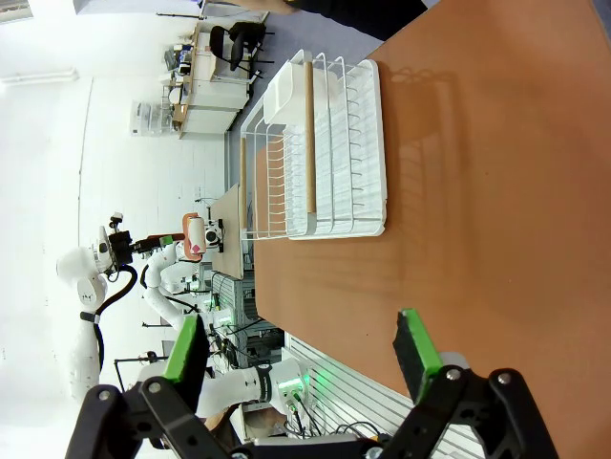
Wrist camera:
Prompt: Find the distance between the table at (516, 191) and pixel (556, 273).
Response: ~10.0 cm

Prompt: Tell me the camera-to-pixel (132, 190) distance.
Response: ~372.4 cm

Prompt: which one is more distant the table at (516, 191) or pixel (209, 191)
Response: pixel (209, 191)

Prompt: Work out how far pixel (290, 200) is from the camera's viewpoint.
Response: ~93.2 cm

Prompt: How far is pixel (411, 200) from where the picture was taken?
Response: ~49.8 cm

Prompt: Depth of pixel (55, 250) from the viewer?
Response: ~321.0 cm

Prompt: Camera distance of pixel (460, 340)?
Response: ~40.8 cm

